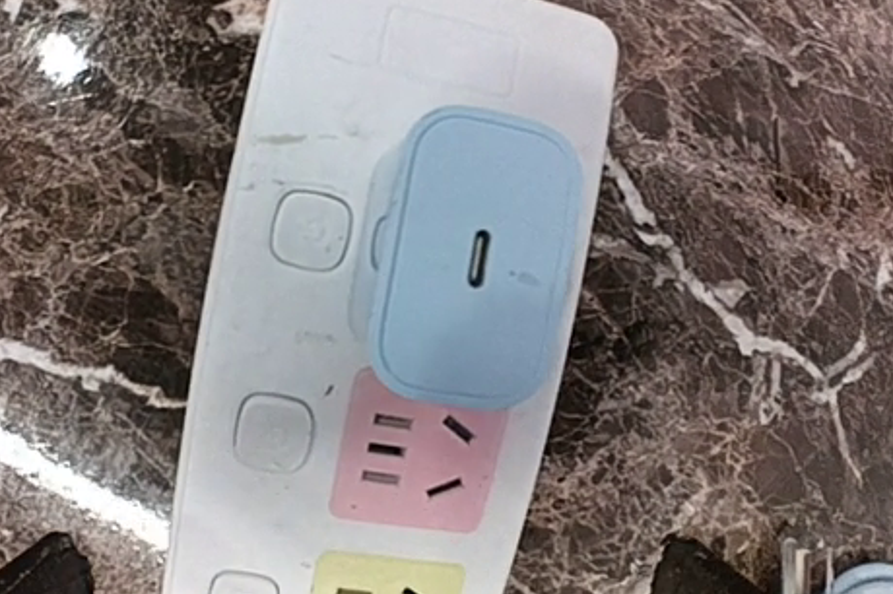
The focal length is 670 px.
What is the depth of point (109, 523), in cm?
15.6
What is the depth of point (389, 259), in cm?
9.3
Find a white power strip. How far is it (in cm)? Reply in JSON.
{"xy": [346, 511], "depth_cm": 13.3}
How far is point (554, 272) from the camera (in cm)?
9.5
